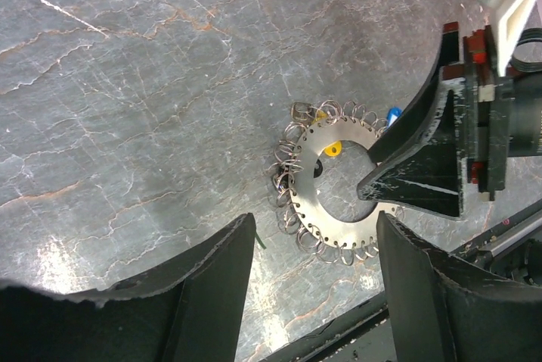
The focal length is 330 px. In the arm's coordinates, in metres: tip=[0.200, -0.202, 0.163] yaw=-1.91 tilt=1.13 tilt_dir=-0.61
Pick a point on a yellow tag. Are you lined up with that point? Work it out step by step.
Yellow tag: at (333, 150)
Spot straight below the gripper: (230, 230)
Offset right in the image ≈ 0.102 m
Offset up in the image ≈ 0.084 m
Image right, in the arm's axes = (cos(yaw), sin(yaw)) = (cos(-1.91), sin(-1.91)) = (-0.333, -0.943)
Image up, in the arm's axes = (-sin(yaw), cos(yaw)) = (0.943, -0.333)
Move = offset right × image right + offset up × image up = 0.102 × (-0.333, -0.943) + 0.084 × (0.943, -0.333) = (0.045, -0.124) m
Goal = tip + move = (0.200, -0.202) + (0.045, -0.124) = (0.245, -0.326) m
Length of the move = √(0.045² + (-0.124)²) = 0.132 m
Lined up (within 0.02 m)? 0.132 ≥ 0.02, so no
